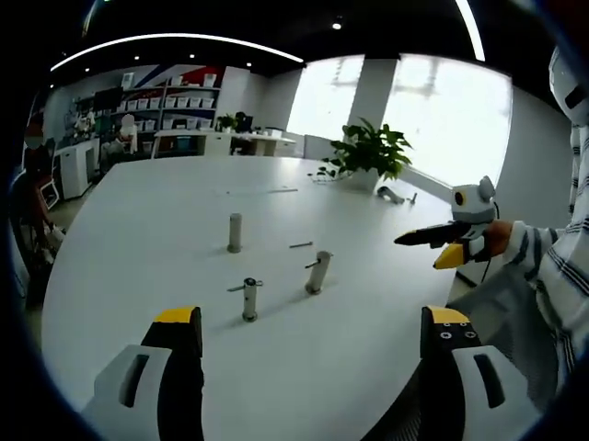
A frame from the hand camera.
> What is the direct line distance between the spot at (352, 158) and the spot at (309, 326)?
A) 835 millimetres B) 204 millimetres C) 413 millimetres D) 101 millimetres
A
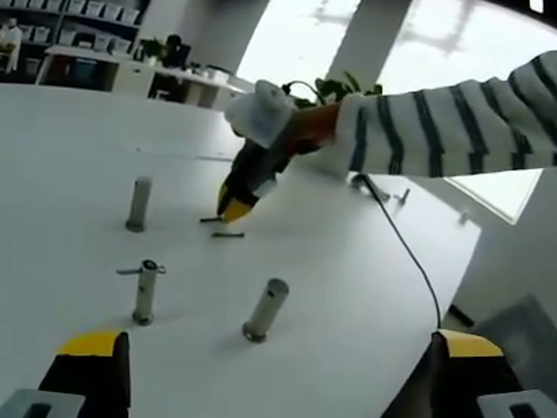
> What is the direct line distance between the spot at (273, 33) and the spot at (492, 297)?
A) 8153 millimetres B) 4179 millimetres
B
